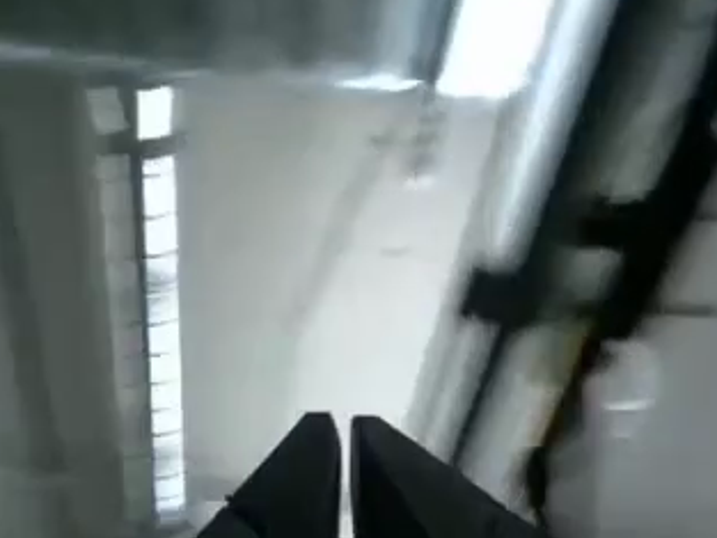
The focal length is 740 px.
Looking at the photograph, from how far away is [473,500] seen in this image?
2.99 inches

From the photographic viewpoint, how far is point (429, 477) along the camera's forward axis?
0.268 feet

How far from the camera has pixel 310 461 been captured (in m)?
0.085

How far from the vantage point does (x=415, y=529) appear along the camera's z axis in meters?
0.070
